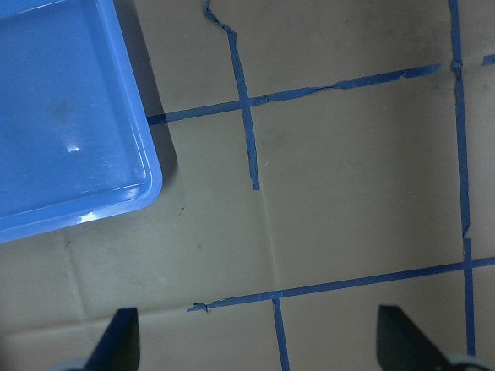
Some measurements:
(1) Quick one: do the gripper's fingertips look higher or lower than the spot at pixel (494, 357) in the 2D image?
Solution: higher
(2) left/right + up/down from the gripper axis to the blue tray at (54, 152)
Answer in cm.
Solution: left by 21.5 cm; up by 5.6 cm
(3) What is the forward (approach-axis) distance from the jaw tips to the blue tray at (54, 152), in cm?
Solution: 30.5 cm
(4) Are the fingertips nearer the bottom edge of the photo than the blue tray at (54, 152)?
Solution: yes
